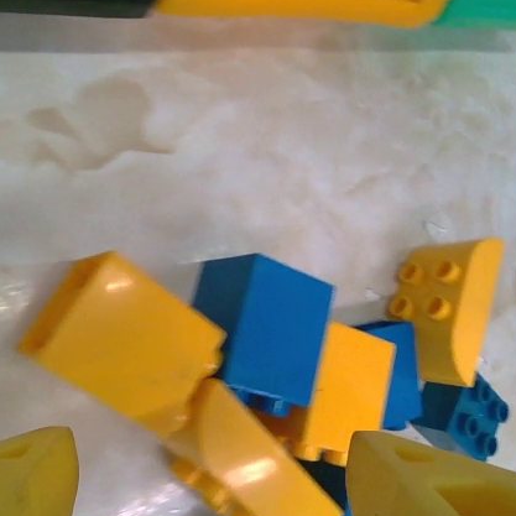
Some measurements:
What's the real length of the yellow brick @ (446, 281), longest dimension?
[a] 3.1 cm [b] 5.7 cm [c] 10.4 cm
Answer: [b]
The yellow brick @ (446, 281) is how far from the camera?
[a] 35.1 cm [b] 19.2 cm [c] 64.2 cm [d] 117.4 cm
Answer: [b]
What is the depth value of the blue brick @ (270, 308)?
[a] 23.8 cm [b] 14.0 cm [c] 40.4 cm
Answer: [b]
